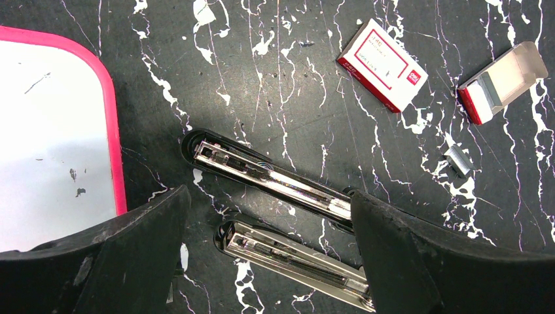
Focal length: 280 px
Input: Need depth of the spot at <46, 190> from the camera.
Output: 13.5 cm, roughly.
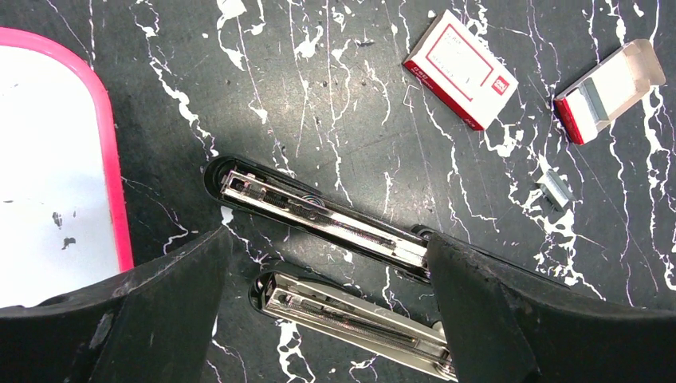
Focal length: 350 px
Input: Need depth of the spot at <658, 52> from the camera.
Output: 25.8 cm, roughly.
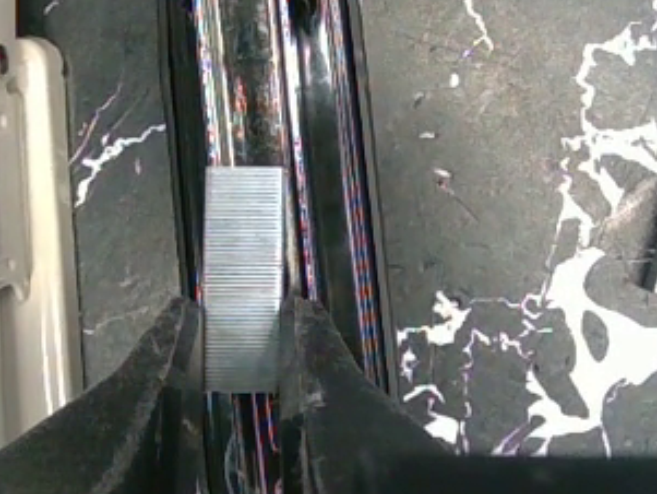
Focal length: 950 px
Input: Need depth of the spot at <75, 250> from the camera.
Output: 19.2 cm, roughly.
